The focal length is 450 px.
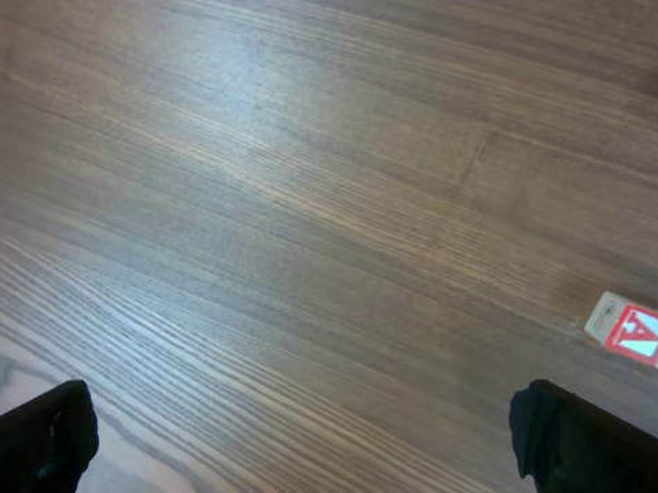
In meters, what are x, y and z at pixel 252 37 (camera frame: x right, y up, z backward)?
(-0.054, 0.148, -0.311)

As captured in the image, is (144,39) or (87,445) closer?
(87,445)

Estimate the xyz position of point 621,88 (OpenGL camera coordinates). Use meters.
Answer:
(0.176, 0.095, -0.273)

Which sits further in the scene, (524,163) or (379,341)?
(379,341)

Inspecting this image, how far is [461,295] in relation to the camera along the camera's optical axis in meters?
0.307

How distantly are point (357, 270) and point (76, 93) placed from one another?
0.860 ft

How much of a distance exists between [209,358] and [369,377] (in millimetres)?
127

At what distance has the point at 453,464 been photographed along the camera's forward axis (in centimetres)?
32.5

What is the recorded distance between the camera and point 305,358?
0.335 metres

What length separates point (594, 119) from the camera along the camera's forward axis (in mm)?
278

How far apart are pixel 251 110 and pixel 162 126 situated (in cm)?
7.3

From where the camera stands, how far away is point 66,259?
364 mm

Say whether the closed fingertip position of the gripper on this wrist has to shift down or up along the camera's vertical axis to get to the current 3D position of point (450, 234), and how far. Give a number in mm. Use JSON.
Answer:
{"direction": "up", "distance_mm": 42}

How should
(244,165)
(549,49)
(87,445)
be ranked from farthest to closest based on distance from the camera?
(244,165)
(549,49)
(87,445)

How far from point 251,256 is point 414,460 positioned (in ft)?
0.636

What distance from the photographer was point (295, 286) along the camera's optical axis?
0.329 meters

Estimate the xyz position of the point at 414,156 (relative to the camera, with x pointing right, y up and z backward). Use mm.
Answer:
(57, 60, -301)

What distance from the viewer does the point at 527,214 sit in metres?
0.293

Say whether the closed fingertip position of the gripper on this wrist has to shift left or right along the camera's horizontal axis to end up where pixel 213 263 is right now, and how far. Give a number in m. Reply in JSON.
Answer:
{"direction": "left", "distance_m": 0.084}

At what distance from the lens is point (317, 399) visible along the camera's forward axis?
33.7 cm

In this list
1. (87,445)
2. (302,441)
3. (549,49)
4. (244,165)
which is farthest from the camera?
(302,441)

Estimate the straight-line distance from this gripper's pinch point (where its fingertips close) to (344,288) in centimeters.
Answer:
22.7

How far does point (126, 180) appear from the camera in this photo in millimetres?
344

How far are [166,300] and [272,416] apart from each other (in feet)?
0.409

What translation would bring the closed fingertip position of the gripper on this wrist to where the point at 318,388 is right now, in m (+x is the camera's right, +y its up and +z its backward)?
(-0.003, -0.073, -0.241)

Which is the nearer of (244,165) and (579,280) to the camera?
(579,280)

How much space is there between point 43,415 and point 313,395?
277 millimetres
